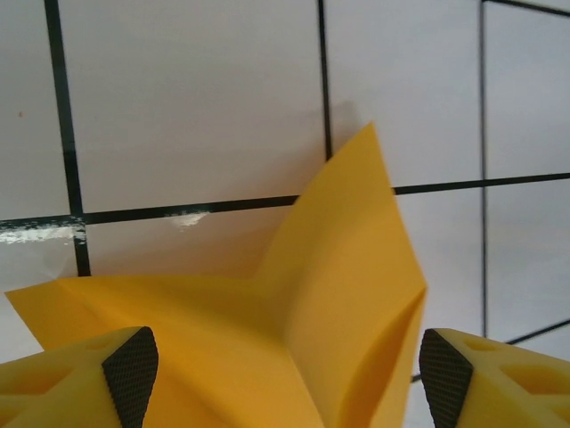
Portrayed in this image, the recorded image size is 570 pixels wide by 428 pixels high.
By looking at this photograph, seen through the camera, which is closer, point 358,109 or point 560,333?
point 358,109

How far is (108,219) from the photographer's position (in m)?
0.123

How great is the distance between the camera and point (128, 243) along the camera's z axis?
12.6 centimetres

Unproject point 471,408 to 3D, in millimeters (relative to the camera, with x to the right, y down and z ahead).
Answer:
(37, 38, 69)

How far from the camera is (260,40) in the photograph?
0.140 m

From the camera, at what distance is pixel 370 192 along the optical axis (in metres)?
0.164

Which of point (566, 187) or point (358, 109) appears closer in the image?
point (358, 109)

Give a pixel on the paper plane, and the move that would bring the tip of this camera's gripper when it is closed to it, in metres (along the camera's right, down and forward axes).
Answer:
[338,268], offset (0.024, -0.010, 0.066)

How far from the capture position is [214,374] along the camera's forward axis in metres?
0.135

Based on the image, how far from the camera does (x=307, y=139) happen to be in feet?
0.496

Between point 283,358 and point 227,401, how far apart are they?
1.08 inches

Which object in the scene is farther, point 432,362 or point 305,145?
point 305,145

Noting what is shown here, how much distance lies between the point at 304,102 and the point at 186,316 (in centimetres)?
9.8

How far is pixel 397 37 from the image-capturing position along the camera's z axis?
0.546 feet

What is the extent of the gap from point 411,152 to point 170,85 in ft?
0.379

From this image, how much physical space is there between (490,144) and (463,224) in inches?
1.90

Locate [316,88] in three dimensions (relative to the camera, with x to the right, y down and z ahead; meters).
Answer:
(0.014, -0.055, 0.151)

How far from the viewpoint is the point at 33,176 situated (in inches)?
4.45
